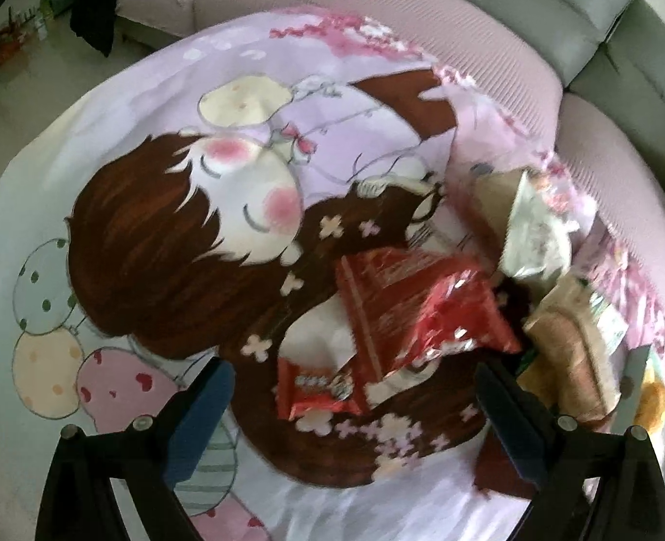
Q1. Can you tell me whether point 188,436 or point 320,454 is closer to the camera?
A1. Point 188,436

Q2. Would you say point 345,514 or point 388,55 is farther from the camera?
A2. Point 388,55

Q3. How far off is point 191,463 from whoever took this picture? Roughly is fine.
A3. 7 centimetres

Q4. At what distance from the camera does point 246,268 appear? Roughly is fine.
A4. 15 centimetres

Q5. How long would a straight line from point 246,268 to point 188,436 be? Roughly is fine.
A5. 9 centimetres

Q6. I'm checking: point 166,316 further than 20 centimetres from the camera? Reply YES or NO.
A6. NO

